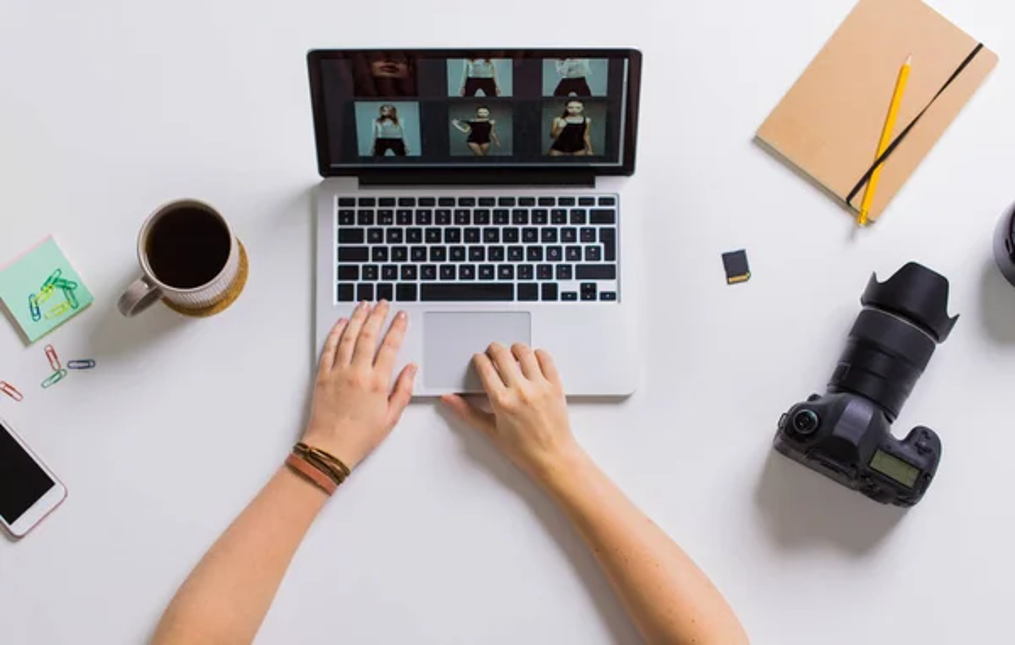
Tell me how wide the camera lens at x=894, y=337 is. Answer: 0.08 m
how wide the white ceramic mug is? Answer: 0.10 m
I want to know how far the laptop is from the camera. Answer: 1.30 m
